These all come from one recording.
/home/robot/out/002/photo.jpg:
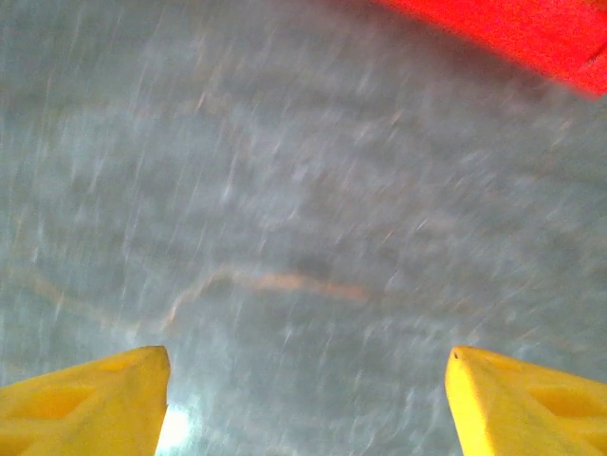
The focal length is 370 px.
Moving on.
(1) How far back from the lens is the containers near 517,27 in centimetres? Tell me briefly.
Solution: Depth: 16.3 cm.
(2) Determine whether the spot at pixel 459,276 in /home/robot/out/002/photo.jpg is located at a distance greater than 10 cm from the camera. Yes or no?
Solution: Yes.
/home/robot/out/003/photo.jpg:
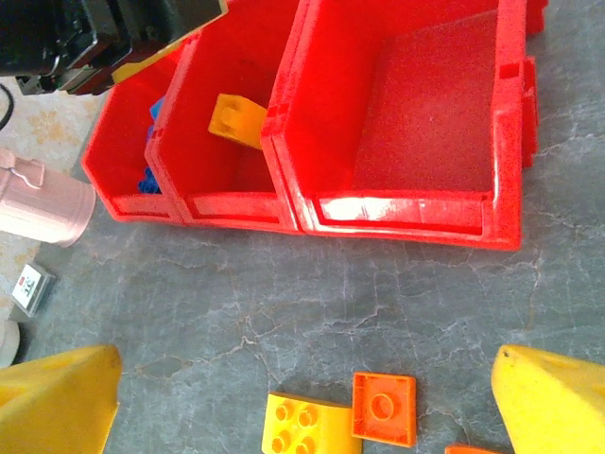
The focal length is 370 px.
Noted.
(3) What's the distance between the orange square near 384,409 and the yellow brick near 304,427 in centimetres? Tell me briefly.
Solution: Just about 4.4 cm.
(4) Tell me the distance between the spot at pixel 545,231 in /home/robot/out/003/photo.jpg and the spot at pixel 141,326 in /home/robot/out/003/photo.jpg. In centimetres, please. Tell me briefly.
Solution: About 32.9 cm apart.
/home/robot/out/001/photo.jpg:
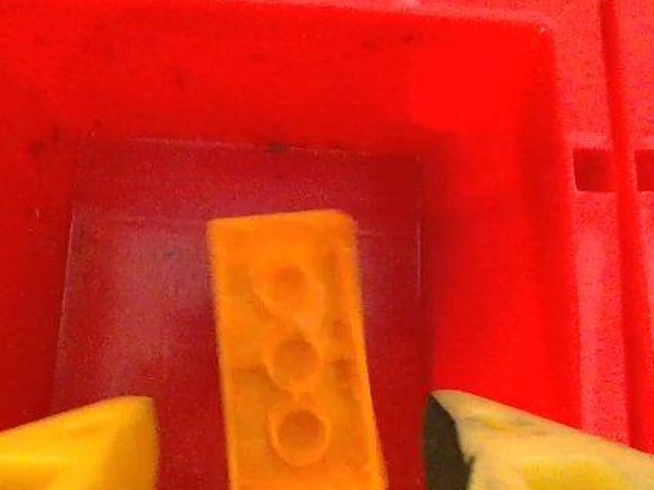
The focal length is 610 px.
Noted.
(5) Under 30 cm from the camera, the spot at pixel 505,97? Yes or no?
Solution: Yes.
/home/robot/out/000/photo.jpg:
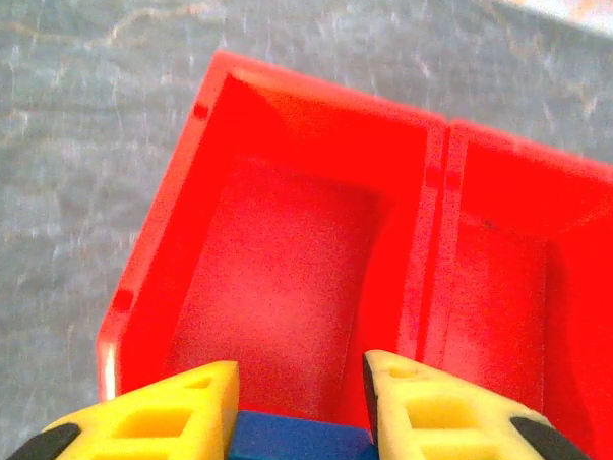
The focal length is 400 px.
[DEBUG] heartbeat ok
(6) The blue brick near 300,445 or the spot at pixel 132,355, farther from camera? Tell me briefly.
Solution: The farther one is the spot at pixel 132,355.
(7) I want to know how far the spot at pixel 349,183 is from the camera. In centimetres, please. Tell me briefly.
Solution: Looks like 26.1 cm.
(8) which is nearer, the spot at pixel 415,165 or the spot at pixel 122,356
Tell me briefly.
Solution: Closer: the spot at pixel 122,356
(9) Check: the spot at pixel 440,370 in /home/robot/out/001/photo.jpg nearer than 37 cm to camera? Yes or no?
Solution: Yes.
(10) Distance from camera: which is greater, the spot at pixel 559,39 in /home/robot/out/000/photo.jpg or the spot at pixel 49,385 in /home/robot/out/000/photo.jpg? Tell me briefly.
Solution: The more distant is the spot at pixel 559,39 in /home/robot/out/000/photo.jpg.
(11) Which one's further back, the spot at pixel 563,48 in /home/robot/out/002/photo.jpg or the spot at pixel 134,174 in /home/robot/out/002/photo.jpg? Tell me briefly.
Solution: That would be the spot at pixel 134,174 in /home/robot/out/002/photo.jpg.
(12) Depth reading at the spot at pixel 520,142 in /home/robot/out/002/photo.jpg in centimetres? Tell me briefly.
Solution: Around 19.5 cm.
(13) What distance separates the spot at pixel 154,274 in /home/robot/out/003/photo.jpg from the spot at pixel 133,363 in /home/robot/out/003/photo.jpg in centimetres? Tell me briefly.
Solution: Around 8.2 cm, point to point.
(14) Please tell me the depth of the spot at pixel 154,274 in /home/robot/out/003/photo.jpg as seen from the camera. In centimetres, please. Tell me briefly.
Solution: Close to 35.7 cm.
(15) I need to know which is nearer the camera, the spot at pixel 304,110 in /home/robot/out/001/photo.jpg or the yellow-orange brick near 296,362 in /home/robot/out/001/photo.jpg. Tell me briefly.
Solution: The yellow-orange brick near 296,362 in /home/robot/out/001/photo.jpg, I think.
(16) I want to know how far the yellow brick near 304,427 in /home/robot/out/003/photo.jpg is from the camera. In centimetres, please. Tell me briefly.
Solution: That's 19.8 cm.
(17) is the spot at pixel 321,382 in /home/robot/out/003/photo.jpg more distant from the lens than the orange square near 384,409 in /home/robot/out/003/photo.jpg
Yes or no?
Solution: Yes.
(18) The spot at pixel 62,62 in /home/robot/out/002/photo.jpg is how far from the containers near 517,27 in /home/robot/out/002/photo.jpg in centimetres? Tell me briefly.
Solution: roughly 23.6 cm
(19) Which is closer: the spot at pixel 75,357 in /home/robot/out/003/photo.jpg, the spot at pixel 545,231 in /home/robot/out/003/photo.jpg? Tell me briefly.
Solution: The nearer one is the spot at pixel 75,357 in /home/robot/out/003/photo.jpg.
